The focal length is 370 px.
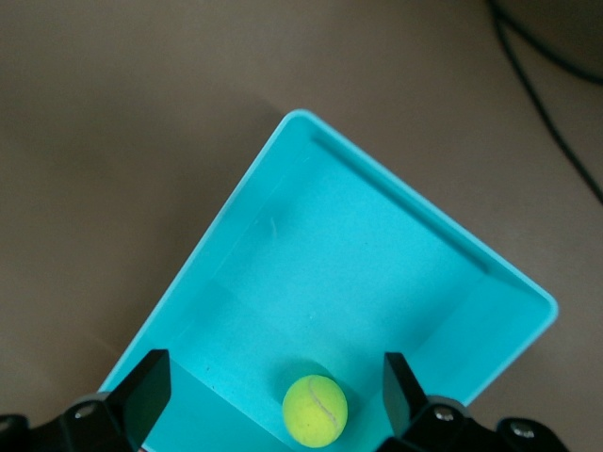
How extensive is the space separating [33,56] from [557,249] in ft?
1.775

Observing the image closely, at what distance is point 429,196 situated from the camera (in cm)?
33.7

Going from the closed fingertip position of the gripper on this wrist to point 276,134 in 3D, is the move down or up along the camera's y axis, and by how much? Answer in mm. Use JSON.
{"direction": "up", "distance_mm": 123}

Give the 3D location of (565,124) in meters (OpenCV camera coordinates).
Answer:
(0.224, -0.088, 0.309)

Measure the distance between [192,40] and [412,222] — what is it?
0.882 ft

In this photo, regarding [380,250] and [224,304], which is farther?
[224,304]

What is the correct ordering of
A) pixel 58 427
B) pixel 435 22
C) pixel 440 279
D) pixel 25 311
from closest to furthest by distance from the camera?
pixel 58 427 < pixel 435 22 < pixel 440 279 < pixel 25 311

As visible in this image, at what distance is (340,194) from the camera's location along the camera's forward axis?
0.349 m

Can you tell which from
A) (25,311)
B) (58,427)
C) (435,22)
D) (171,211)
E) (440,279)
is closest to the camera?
(58,427)

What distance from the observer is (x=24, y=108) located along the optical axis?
0.378 metres

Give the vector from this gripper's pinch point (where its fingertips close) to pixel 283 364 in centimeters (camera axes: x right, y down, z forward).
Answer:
(-1.2, 8.9, 23.0)

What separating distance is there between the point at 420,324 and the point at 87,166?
381 mm

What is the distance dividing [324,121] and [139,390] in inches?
10.78

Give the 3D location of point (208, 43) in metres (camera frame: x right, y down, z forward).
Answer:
(-0.089, -0.172, 0.338)

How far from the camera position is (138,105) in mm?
360

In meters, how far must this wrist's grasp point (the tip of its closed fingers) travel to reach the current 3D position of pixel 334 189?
0.212

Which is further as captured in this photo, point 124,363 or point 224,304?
point 224,304

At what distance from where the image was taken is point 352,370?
1.257 feet

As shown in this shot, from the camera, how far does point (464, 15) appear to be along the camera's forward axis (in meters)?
0.304

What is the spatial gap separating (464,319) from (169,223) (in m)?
0.308

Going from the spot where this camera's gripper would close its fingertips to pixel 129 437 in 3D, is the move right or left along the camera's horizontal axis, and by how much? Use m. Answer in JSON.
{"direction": "left", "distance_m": 0.044}

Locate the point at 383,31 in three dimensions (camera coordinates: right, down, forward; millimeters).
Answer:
(70, -171, 315)

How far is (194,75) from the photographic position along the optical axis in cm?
34.6

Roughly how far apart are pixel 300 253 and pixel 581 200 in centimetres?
25.8

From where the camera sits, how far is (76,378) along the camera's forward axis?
1.429 ft

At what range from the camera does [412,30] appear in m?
0.312

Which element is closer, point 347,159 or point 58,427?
point 58,427
